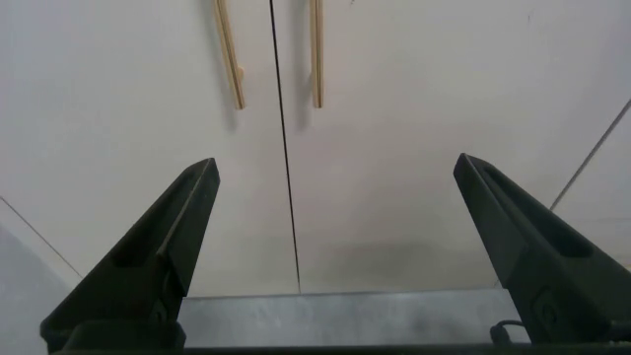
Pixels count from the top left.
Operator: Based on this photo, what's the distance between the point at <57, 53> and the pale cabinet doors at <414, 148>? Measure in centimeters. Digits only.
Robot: 35.5
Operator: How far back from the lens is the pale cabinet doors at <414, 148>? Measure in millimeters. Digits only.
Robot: 366
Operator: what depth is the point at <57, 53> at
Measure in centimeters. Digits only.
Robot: 26.6
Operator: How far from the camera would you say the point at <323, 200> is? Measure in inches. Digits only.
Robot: 16.6
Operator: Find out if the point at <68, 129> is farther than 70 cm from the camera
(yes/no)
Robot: no
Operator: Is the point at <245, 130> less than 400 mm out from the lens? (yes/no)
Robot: yes
